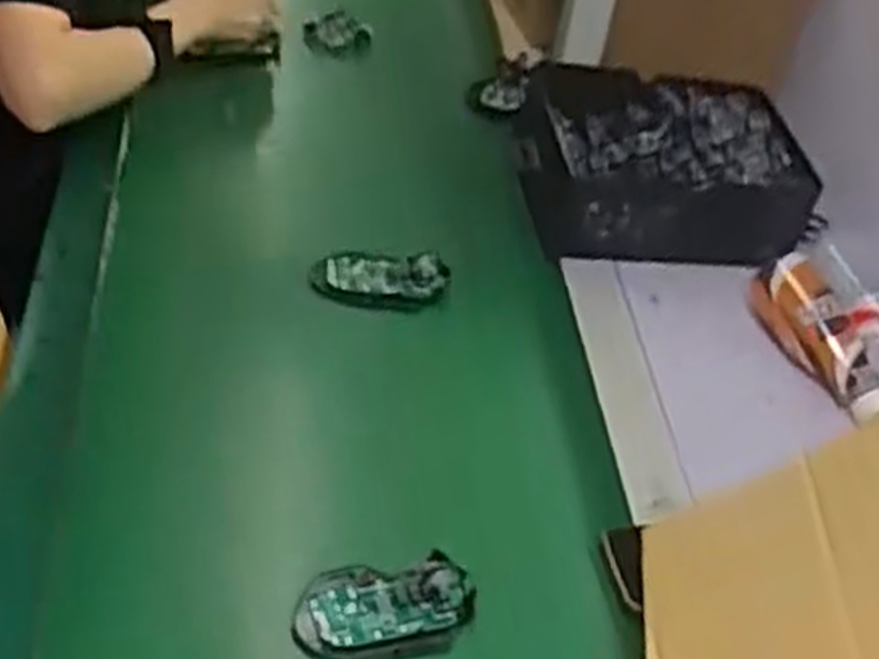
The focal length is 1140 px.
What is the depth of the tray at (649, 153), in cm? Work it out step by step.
Edge pixels: (518, 162), (819, 176)
Physical span ≈ 27.9 cm
Apparent span = √((819 - 518)² + (176 - 162)²) = 301 px
Depth = focal length × physical span / apparent span = 1140 × 27.9 / 301 = 105.7 cm
